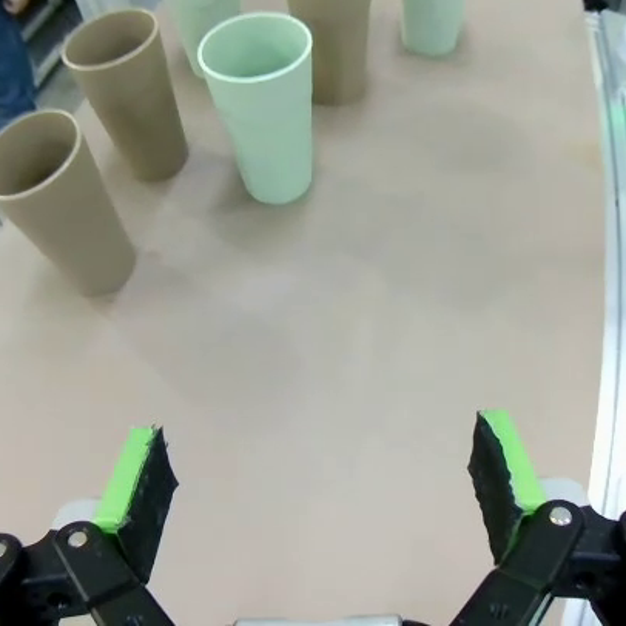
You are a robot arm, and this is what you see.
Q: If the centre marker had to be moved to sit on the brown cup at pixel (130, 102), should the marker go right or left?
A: Left
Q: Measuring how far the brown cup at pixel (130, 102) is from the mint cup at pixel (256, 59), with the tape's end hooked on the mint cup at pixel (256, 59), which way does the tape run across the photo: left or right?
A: Left
